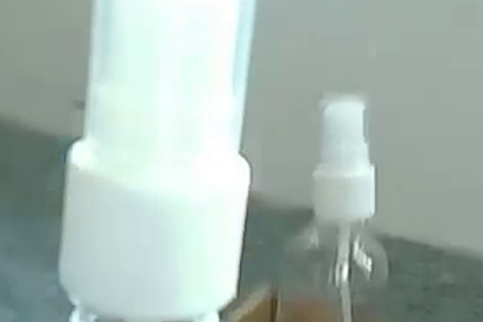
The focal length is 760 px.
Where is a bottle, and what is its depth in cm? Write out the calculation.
Pixel: (335, 265)
Opposite edges: (297, 235), (386, 258)
Size in pixels = √((386 − 297)² + (258 − 235)²) = 92 px
Actual size ≈ 3.5 cm
Distance = focal length × actual size / size in pixels = 760 × 3.5 / 92 = 28.9 cm
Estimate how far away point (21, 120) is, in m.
0.621
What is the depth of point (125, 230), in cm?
8.9
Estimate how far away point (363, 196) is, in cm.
27.5
